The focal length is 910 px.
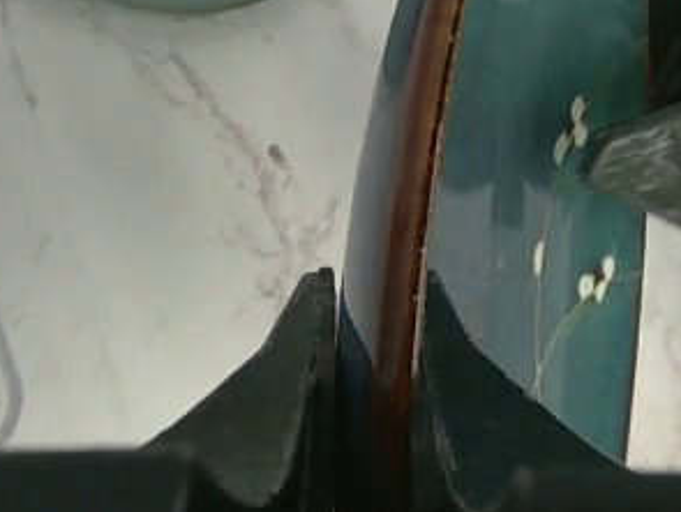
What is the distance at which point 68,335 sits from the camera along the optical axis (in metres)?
0.392

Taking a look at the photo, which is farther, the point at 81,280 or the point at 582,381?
the point at 81,280

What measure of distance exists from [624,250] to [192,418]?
0.197 m

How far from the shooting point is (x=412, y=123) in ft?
0.326

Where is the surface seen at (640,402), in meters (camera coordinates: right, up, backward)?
(0.191, -0.093, -0.575)

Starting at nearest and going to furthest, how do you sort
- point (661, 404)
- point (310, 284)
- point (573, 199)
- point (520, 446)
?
point (520, 446) → point (310, 284) → point (573, 199) → point (661, 404)

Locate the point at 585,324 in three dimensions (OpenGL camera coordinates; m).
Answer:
(0.067, -0.018, -0.247)

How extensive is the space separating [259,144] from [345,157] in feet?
0.165

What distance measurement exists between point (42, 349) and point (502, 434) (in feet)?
1.099

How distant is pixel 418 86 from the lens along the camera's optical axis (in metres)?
0.099

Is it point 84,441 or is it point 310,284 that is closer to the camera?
point 310,284

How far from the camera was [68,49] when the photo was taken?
1.332 feet

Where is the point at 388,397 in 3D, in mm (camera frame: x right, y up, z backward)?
(5, -15, -97)

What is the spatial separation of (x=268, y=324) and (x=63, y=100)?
0.463ft

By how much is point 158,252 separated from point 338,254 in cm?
9.6

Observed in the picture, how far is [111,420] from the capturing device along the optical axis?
0.398 m

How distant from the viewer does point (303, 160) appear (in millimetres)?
465

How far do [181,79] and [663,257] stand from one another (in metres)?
0.354

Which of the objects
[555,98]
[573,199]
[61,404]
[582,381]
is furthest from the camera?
[61,404]

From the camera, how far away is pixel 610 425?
0.265m

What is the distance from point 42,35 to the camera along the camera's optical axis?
40.1 centimetres

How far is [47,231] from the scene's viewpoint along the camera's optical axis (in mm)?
393

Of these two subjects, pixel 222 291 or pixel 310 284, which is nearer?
pixel 310 284
